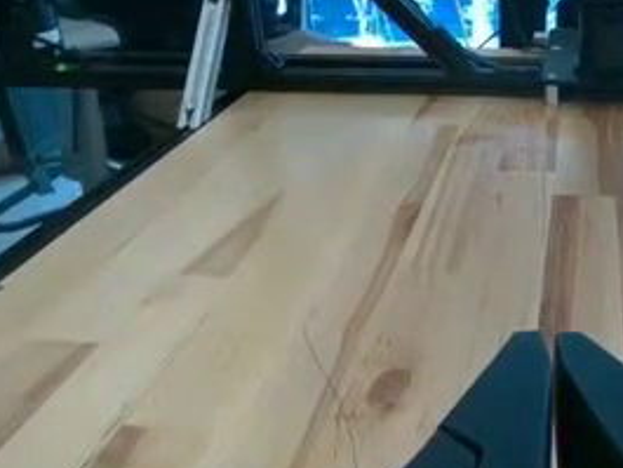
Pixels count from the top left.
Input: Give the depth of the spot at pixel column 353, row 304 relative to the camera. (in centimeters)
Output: Around 40.0cm.
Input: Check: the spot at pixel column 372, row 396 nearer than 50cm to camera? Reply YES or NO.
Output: YES.
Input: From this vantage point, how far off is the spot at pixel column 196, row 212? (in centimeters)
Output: Around 51.2cm.
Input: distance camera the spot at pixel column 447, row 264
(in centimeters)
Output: Around 42.1cm.
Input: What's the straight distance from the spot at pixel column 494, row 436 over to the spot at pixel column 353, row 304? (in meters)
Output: Around 0.330m.
